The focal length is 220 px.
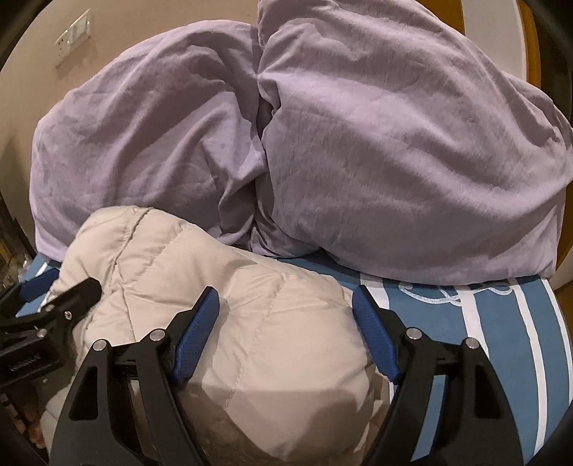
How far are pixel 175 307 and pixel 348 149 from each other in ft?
0.54

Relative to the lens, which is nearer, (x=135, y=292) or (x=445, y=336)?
(x=135, y=292)

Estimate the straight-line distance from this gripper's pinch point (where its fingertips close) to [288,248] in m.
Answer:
0.14

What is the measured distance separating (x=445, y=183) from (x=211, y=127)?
23.6 cm

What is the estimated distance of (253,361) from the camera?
0.287 ft

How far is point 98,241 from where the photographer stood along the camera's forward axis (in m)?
0.12

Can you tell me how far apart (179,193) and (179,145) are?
55mm

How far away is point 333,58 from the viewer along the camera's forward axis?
147 mm

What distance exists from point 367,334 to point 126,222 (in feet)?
0.58

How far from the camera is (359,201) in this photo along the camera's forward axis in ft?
0.59

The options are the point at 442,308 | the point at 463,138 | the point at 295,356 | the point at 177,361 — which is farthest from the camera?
the point at 442,308

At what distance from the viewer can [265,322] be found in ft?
0.34

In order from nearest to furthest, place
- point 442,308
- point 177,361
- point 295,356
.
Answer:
point 177,361 → point 295,356 → point 442,308

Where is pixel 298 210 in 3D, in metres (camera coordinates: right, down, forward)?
(0.012, -0.022, 0.215)

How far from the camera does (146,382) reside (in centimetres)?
4.7

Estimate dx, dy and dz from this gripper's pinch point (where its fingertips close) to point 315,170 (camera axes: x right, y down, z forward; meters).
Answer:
(0.024, -0.090, 0.054)

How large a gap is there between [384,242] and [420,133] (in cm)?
10.7

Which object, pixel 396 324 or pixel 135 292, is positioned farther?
pixel 135 292

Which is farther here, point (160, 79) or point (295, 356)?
point (160, 79)

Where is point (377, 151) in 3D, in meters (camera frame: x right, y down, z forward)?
(0.070, -0.063, 0.151)

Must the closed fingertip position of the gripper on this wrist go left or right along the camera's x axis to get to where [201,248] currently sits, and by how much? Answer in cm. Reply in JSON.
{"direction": "left", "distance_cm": 5.6}

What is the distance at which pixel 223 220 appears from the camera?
0.837 ft

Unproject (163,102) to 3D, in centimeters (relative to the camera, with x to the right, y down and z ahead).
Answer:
(-13.3, -14.1, 18.1)

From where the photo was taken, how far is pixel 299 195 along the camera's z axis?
208mm

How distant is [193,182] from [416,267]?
264 mm

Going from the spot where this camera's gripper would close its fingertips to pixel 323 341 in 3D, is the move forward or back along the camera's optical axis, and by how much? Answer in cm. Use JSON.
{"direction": "back", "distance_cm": 3.7}

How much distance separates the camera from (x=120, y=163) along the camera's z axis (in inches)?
7.65
